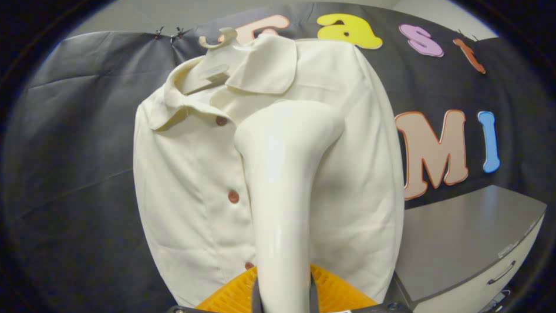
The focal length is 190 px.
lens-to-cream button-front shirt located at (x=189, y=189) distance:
23 cm.
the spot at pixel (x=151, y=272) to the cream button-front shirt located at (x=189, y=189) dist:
37 cm.
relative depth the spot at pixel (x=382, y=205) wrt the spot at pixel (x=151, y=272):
-15 cm.
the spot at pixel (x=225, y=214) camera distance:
21 cm.
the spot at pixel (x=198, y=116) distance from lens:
23 cm.
